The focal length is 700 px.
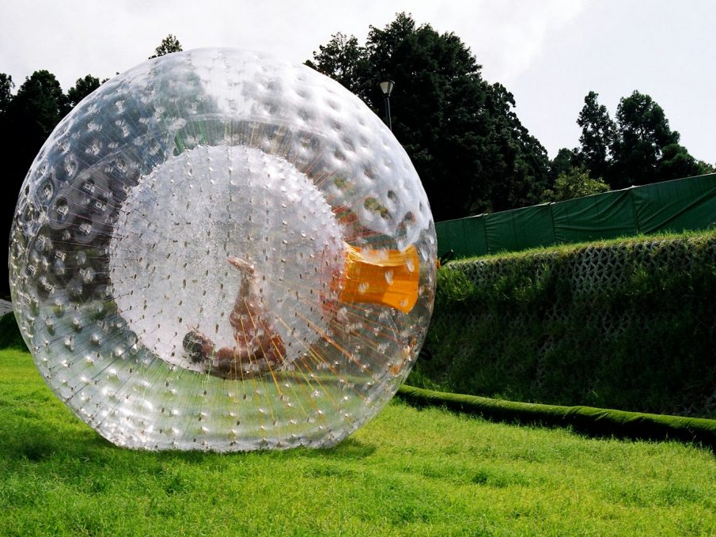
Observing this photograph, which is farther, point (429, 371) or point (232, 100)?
point (429, 371)

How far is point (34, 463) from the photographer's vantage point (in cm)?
439

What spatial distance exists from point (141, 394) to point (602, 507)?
2.90 metres

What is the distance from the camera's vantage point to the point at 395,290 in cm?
505

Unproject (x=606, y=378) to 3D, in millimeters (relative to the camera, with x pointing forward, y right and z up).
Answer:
(8670, 3062, -1356)

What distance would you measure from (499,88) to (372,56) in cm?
1185

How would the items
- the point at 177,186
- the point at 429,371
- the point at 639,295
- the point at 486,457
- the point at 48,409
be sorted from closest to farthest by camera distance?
the point at 177,186
the point at 486,457
the point at 48,409
the point at 639,295
the point at 429,371

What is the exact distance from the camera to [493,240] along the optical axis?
1487cm

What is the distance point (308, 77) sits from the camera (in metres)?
5.20

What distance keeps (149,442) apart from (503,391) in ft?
20.0

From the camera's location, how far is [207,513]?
3.58 m

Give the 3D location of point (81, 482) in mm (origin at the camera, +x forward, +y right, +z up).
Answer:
(4028, -1601, -1235)

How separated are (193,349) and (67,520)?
1.36m

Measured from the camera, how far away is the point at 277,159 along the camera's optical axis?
4.71m

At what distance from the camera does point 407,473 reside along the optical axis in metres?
4.68

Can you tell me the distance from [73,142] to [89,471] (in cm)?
220

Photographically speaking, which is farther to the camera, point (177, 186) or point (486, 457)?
point (486, 457)

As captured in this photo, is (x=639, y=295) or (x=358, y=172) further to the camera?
(x=639, y=295)

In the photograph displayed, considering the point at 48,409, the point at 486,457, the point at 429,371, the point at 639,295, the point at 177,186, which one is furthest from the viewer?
the point at 429,371

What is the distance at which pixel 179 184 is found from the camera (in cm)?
453

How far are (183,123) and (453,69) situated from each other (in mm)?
32980

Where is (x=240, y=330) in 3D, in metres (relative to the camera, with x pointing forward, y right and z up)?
(4.50, -0.75, -0.40)

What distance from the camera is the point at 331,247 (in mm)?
4717
